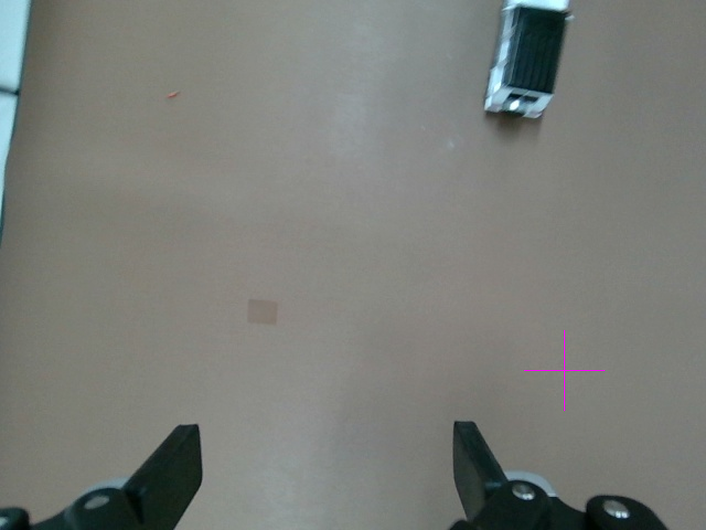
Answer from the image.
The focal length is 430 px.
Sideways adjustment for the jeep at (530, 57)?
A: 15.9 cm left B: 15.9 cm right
B
